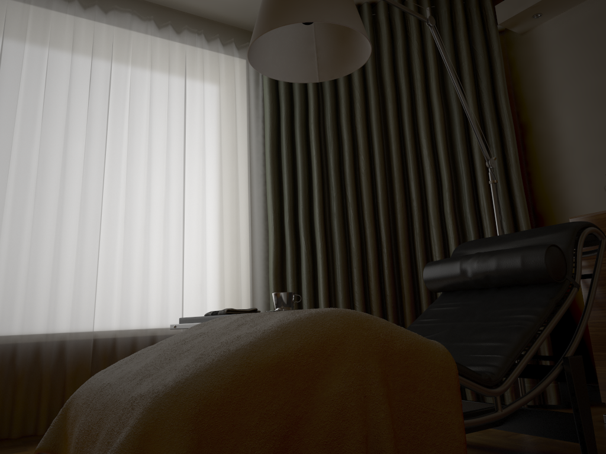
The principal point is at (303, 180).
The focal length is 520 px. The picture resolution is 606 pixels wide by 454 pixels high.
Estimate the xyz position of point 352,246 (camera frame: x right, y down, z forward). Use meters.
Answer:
(0.29, 0.39, 3.05)

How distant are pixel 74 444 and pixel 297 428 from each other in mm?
512

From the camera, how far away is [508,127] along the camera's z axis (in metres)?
3.04

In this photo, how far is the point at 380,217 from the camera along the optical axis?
3086mm

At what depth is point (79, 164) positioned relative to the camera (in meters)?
2.76

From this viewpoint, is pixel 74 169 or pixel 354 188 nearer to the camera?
pixel 74 169

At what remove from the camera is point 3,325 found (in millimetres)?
2386

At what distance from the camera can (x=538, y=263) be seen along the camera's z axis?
1.75 m

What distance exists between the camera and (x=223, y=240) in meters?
3.07

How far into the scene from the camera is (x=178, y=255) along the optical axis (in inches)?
115

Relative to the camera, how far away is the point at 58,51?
284 cm

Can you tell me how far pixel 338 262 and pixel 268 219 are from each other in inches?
21.4

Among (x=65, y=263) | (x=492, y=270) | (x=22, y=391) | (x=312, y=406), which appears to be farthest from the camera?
(x=65, y=263)

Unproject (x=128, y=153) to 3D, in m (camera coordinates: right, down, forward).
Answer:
(-0.97, -0.15, 2.90)

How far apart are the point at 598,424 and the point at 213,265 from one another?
6.67 ft

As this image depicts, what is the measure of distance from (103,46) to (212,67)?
68cm

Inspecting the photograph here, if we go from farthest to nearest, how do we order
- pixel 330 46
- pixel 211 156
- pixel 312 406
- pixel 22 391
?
1. pixel 211 156
2. pixel 22 391
3. pixel 330 46
4. pixel 312 406

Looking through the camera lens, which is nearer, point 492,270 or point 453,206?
point 492,270

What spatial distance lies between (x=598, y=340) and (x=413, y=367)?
148cm

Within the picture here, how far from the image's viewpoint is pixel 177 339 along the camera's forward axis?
1417 millimetres

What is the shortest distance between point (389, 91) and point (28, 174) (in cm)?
208

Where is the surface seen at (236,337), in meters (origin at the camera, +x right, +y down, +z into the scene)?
(-0.15, 0.35, 1.16)

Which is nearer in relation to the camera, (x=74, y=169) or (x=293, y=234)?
(x=74, y=169)
